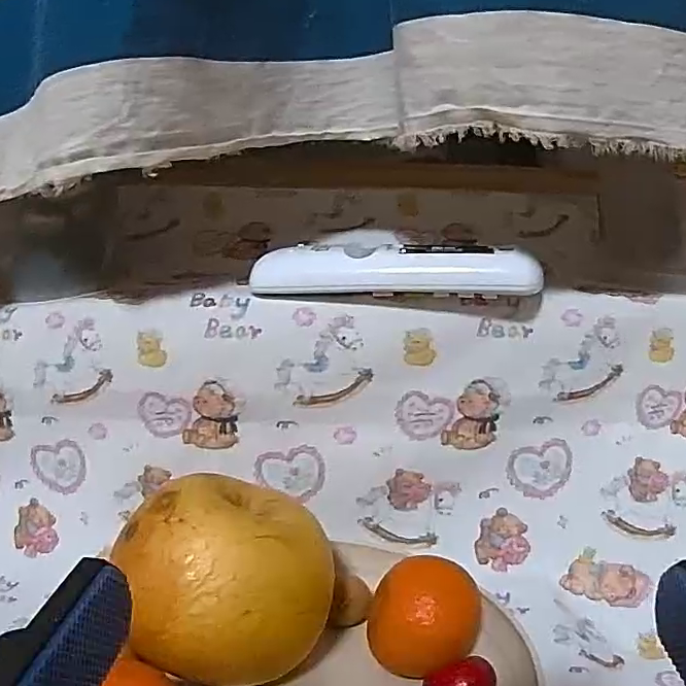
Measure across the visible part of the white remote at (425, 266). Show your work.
Real size ~ 13.9 cm
Opposite edges: (252, 266), (542, 267)
Size in pixels = sqrt((542 - 252)**2 + (267 - 266)**2) = 290 px
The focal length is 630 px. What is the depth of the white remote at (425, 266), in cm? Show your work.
Depth = focal length * real size / size in pixels = 630 * 13.9 / 290 = 30.2 cm
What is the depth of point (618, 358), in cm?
31.8
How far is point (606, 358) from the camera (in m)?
0.32
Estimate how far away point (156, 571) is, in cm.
20.2
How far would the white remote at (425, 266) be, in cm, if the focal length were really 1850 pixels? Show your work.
Depth = focal length * real size / size in pixels = 1850 * 13.9 / 290 = 88.7 cm
